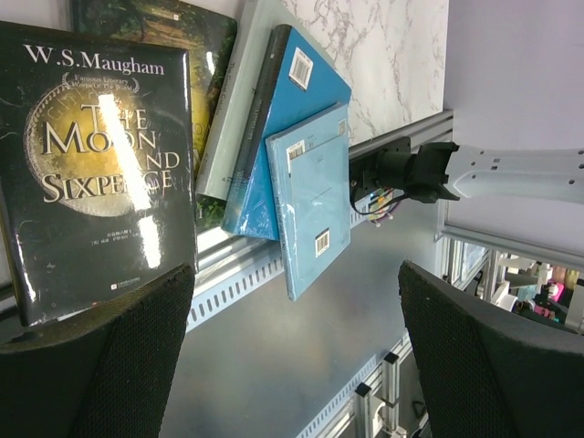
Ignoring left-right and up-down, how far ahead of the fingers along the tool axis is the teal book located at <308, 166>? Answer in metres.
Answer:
0.227
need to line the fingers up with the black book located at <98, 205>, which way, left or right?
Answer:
left
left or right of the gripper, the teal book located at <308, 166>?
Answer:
right
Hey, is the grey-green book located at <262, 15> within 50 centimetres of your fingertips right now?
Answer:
yes
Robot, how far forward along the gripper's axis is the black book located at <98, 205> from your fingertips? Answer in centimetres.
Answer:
11.3
